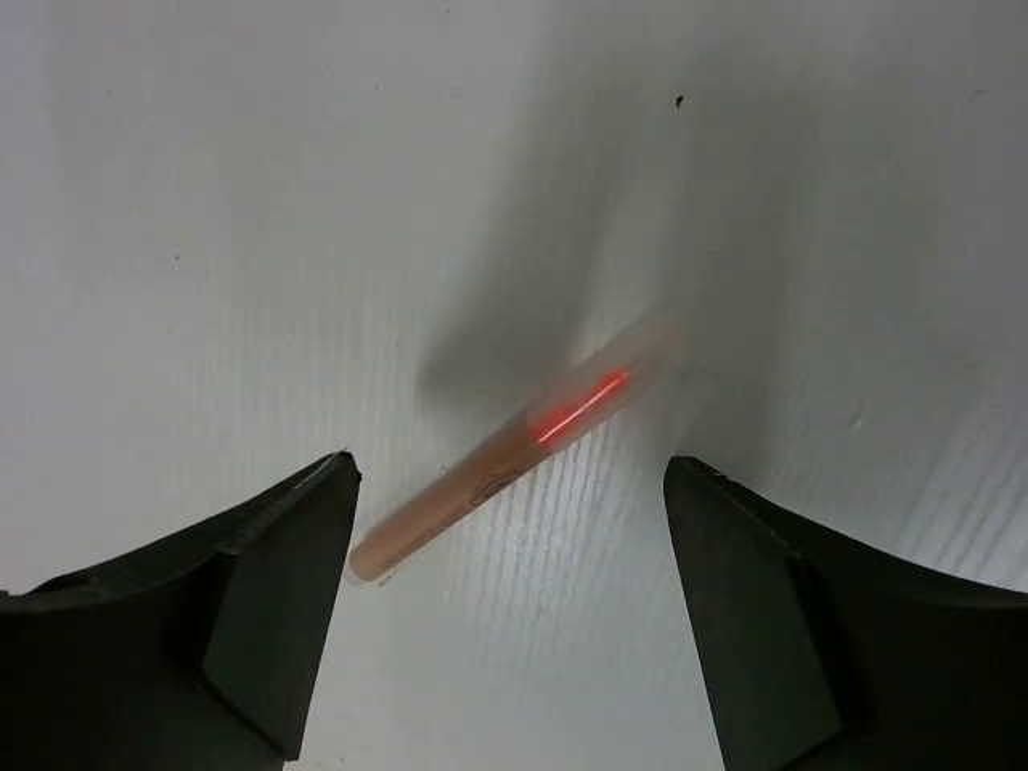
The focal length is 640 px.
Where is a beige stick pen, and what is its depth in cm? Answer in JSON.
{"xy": [636, 357], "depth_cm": 14.5}
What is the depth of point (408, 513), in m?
0.180
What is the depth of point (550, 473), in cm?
16.1
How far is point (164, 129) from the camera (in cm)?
17.0
